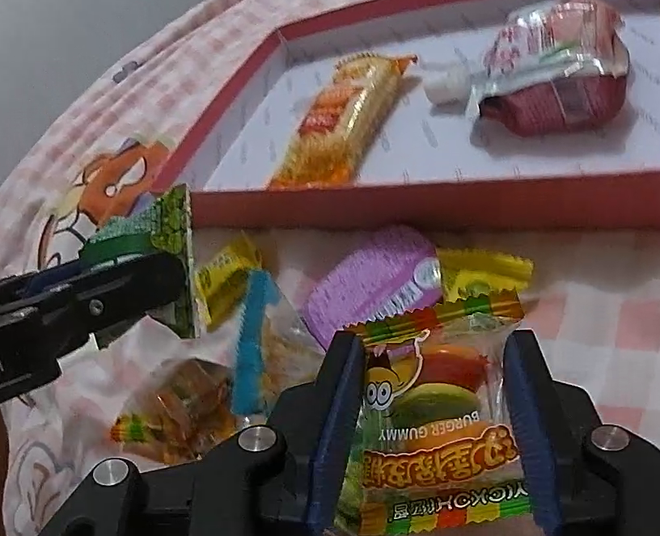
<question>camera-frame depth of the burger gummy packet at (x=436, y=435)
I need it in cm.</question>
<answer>It's roughly 10.6 cm from the lens.</answer>
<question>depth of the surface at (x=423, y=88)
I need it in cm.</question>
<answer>It's roughly 25.7 cm from the lens.</answer>
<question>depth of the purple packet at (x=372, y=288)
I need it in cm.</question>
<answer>It's roughly 18.6 cm from the lens.</answer>
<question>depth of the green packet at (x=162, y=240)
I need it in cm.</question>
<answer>It's roughly 18.6 cm from the lens.</answer>
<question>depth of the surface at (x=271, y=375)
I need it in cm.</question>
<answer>It's roughly 16.9 cm from the lens.</answer>
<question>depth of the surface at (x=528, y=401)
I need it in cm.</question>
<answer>It's roughly 8.6 cm from the lens.</answer>
